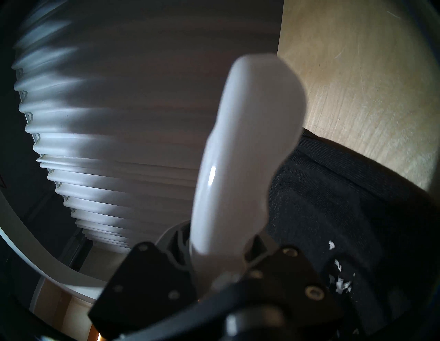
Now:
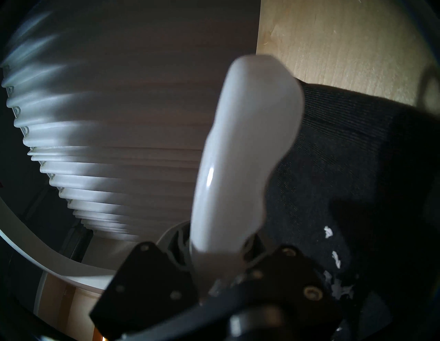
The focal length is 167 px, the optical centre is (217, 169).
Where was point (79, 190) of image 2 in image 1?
[84, 200]
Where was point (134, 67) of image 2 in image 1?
[149, 90]
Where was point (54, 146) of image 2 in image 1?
[65, 156]
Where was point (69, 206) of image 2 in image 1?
[72, 215]
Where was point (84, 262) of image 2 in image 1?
[82, 271]
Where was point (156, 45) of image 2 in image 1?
[171, 71]
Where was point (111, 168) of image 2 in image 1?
[118, 182]
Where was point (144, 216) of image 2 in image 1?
[146, 231]
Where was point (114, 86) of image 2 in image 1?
[129, 105]
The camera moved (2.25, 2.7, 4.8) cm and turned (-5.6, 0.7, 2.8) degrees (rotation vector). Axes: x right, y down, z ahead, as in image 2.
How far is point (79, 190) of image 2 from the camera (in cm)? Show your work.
In image 1: (84, 200)
Lens distortion: too large to triangulate
Estimated depth: about 172.7 cm
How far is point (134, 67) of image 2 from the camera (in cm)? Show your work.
In image 1: (149, 90)
Lens distortion: too large to triangulate
Estimated depth: about 92.9 cm
